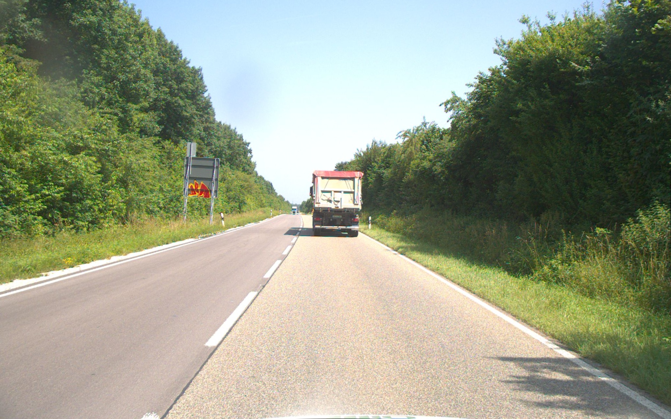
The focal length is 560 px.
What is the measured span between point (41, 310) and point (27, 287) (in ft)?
8.21

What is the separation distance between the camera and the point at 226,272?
1299 centimetres

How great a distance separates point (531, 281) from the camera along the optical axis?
40.6 feet

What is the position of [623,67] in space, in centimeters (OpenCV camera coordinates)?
(720, -338, 1439)

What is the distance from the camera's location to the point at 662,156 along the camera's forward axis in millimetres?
12591

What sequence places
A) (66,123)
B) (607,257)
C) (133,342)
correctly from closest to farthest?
1. (133,342)
2. (607,257)
3. (66,123)

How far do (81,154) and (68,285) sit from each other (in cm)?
1677

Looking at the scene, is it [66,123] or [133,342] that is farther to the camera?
[66,123]

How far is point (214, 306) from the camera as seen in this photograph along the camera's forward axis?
28.2 ft

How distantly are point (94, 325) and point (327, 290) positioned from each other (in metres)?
4.48

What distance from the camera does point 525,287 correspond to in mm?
10904

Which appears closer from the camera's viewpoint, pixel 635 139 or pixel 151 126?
pixel 635 139

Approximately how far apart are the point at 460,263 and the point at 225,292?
7080 mm

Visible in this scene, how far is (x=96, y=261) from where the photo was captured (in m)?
15.1

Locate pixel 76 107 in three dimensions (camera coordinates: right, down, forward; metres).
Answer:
(-12.06, -4.29, 25.68)

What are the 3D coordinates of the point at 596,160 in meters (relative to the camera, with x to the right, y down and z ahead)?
(7.15, -1.23, 15.83)

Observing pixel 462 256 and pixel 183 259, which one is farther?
pixel 462 256

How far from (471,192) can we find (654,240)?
64.1ft

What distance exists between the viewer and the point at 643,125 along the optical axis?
12.7 metres

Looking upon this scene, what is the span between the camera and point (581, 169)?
16498mm

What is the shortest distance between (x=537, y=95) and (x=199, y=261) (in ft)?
36.4

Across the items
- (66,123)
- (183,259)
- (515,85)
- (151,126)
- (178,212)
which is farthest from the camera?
(151,126)

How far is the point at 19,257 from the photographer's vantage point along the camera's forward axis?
14.0 metres
